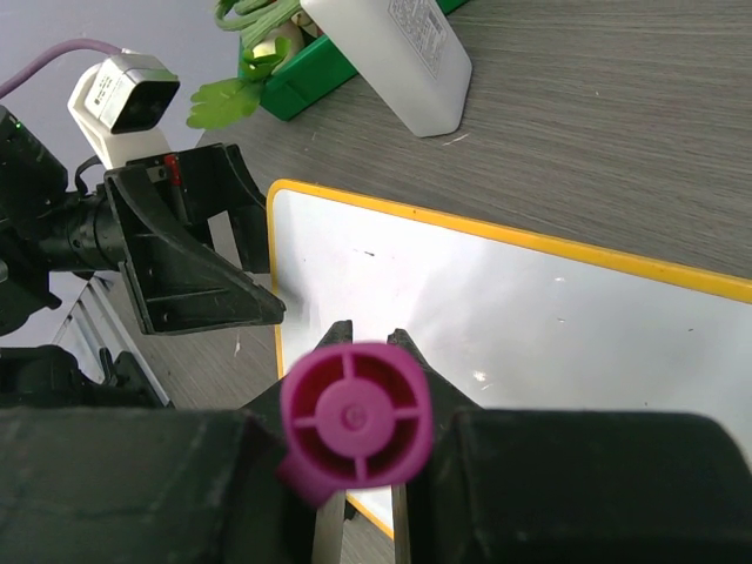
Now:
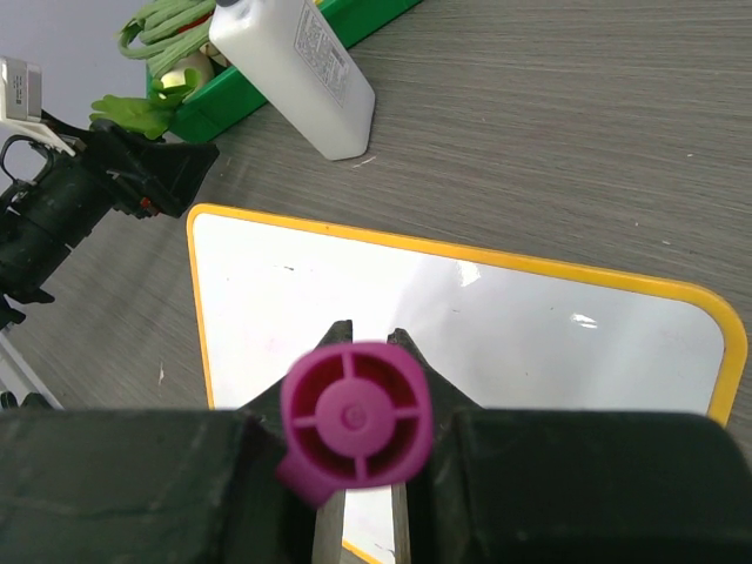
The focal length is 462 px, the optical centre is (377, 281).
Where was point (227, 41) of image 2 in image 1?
[319, 7]
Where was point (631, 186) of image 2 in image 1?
out of view
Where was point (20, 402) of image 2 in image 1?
[114, 359]
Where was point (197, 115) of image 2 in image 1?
[286, 88]
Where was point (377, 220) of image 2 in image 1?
[466, 204]
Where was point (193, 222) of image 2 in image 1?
[273, 198]
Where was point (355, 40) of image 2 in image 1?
[454, 5]
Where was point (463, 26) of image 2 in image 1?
out of view
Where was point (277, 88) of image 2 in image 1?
[368, 58]
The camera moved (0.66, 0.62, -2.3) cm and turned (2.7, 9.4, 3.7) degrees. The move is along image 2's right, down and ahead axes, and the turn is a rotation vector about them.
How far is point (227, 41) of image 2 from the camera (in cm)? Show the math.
In image 1: (319, 7)
Lens distortion: small
Corrected for the turn = (319, 7) rotated by (-2.7, -9.4, -3.7) degrees = (225, 33)
Shift in y = 33 - 41 = -8 px, too small to triangulate
Depth by eye ≈ 31.1 cm
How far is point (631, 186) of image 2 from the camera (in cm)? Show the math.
In image 1: out of view, so can't triangulate
Depth by eye ≈ 31.1 cm
